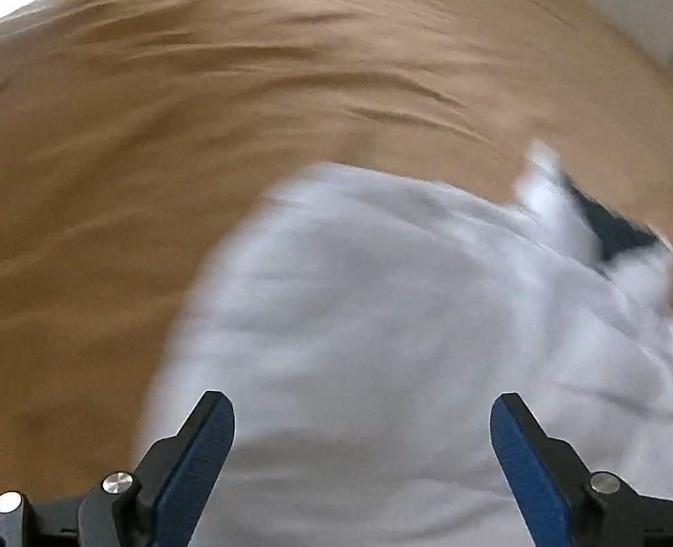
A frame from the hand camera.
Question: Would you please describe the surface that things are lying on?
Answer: It is a wrinkled, brownish-tan cloth surface, which looks like a bed covering.

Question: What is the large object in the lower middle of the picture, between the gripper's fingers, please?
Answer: It is a piece of white, wrinkled fabric, though the blur makes it hard to say whether it is a garment or something else.

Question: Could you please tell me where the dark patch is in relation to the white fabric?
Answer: The dark patch is at the upper right edge of the white fabric, between folds of it.

Question: Tell me how far into the scene the bed near 165,113 sits, measured from the camera. Report lengths in cm. Tell me briefly.
Answer: Depth: 32.4cm.

